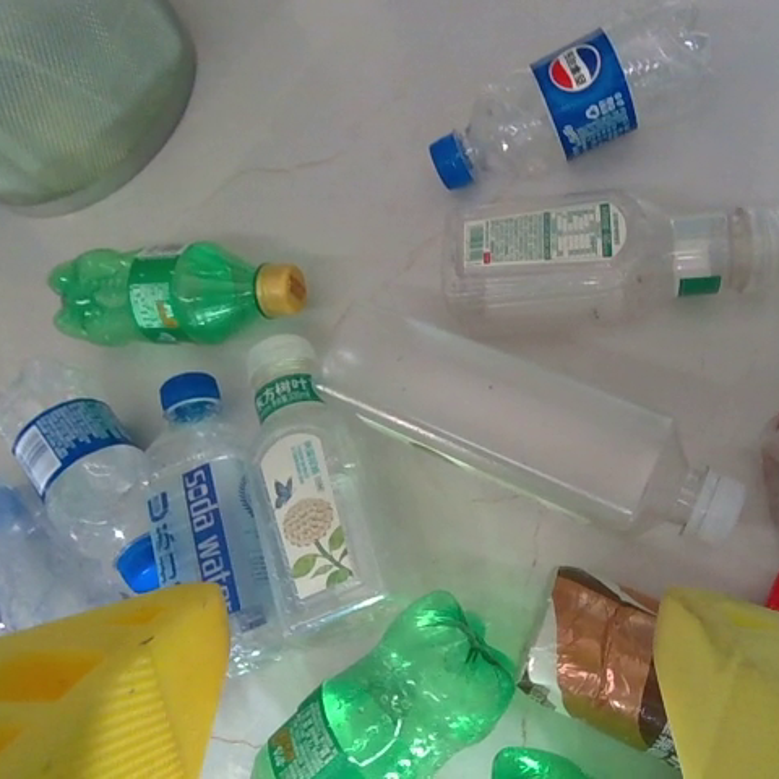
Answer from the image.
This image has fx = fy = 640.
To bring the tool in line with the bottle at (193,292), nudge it left.
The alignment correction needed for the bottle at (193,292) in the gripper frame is 13.9 centimeters to the left and 4.0 centimeters down.
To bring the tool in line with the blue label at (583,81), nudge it right.
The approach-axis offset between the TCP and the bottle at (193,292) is 27.5 centimeters.
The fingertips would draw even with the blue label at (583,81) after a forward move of 30.0 centimeters.
